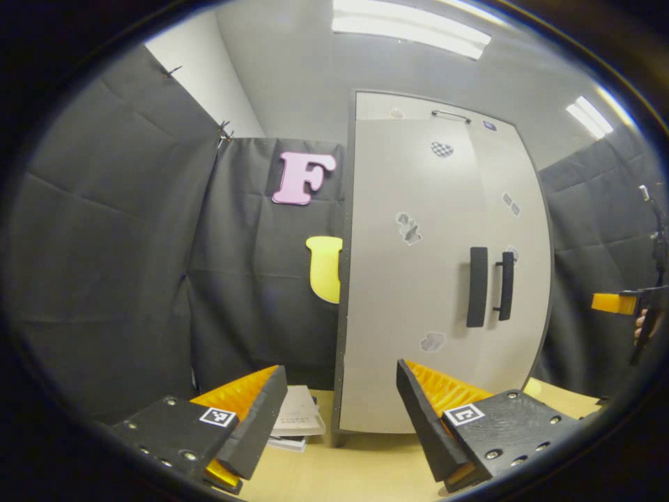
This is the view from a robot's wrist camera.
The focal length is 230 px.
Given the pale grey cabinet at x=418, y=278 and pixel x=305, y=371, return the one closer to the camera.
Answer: Closer: the pale grey cabinet at x=418, y=278
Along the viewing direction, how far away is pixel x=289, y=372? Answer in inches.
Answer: Depth: 31.6 in.
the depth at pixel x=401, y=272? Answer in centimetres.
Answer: 37.2 cm from the camera.
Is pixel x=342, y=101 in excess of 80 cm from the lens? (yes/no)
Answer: Yes.
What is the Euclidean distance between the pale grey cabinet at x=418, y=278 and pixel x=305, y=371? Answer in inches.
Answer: I'd say 29.1 in.
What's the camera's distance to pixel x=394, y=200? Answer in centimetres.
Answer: 39.8 cm, roughly.
